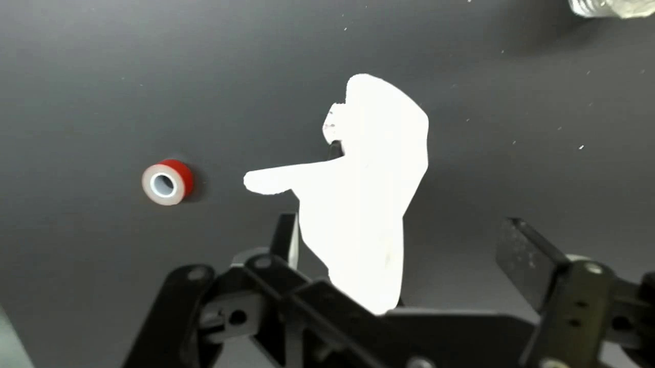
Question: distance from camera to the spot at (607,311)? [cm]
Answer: 8.9 cm

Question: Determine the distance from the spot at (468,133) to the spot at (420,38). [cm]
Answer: 11.4 cm

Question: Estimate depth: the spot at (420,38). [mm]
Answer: 378 mm

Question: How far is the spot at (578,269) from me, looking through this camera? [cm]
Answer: 11.5 cm

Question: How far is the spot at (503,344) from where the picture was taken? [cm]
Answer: 8.6 cm

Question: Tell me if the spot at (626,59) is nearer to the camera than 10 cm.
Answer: no

